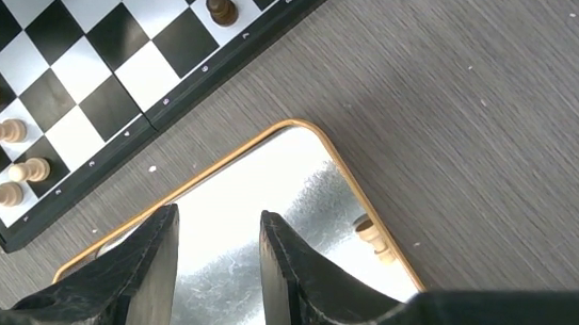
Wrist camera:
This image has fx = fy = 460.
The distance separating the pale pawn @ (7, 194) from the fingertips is 21.2 centimeters.
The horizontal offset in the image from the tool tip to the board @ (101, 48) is 7.7 centimeters left.
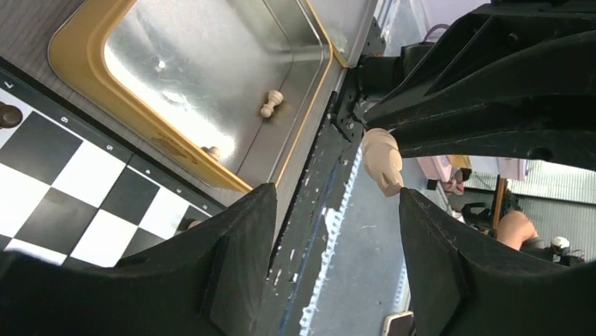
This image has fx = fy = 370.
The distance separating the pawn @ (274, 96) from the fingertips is 25.0 centimeters.
